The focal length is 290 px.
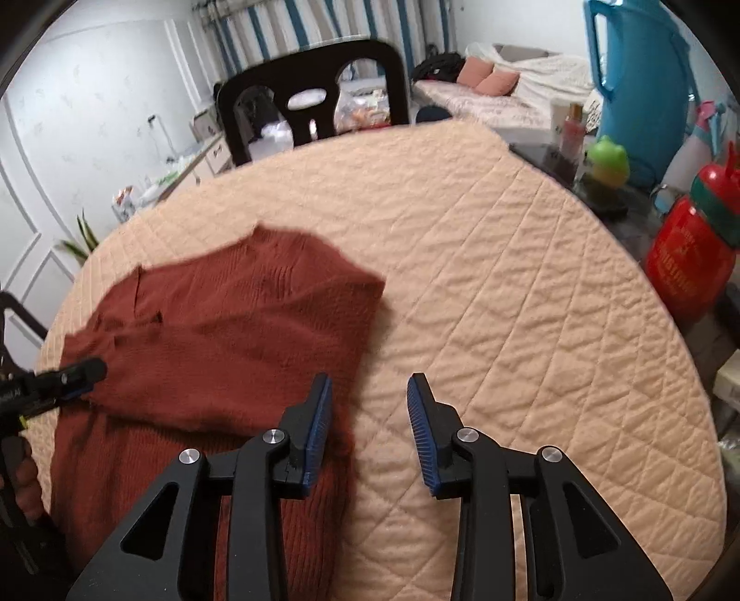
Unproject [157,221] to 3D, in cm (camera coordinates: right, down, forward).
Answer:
(-35.0, -15.0, 36.5)

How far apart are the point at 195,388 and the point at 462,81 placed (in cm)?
314.7

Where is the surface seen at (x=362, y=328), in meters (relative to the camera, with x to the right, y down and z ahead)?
(-0.003, 0.009, 0.157)

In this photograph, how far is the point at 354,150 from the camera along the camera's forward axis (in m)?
0.345

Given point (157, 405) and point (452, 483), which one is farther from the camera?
point (157, 405)

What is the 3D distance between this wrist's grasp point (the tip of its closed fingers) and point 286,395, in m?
0.044

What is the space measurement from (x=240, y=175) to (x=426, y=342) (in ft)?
1.294

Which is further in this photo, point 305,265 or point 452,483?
point 305,265

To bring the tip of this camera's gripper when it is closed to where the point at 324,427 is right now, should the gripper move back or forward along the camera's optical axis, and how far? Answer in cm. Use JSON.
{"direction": "back", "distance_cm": 3.8}

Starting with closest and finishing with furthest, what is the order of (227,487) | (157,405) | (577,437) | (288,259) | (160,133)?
1. (227,487)
2. (577,437)
3. (157,405)
4. (288,259)
5. (160,133)

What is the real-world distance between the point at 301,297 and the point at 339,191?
16.0 cm

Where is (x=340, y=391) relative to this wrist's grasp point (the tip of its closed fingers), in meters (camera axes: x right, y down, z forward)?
(-0.015, 0.004, 0.011)

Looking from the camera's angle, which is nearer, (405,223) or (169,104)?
(405,223)

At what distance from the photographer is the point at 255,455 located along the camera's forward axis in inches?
2.69

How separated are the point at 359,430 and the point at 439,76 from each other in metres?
3.367

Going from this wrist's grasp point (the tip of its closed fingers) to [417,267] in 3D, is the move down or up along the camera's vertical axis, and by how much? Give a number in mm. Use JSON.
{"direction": "up", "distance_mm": 67}

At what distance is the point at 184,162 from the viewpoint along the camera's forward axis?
5.734 feet

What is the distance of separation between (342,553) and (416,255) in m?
0.191

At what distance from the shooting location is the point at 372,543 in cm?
9.8

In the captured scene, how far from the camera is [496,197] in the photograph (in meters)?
0.232

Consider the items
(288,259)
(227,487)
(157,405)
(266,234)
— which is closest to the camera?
(227,487)

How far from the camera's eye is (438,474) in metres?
0.067

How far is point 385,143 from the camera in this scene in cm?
34.5

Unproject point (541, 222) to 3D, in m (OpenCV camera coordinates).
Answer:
(0.149, -0.076, 0.203)

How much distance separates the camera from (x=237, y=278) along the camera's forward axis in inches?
8.34

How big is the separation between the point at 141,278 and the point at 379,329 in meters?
0.291

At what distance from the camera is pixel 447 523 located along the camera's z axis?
3.90 inches
